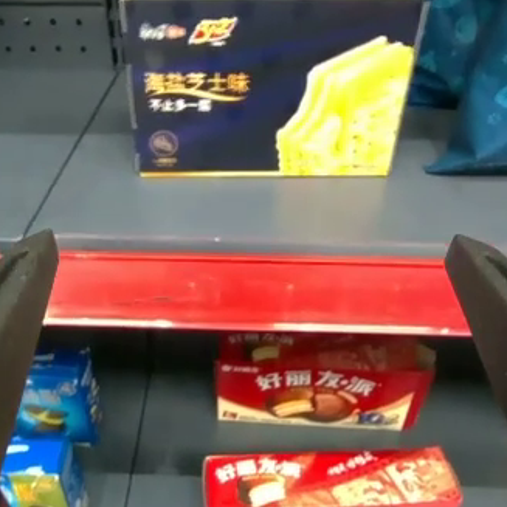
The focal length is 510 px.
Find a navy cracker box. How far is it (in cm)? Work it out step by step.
Location: (267, 81)
Opposite edges: (127, 81), (408, 81)
Size in the image = 408 - 127 = 281 px
Actual size ~ 16.5 cm
Distance from the camera = focal length * actual size / size in the image = 510 * 16.5 / 281 = 29.9 cm
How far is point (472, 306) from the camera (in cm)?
11.4
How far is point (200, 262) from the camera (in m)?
0.266
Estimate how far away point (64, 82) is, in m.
0.471
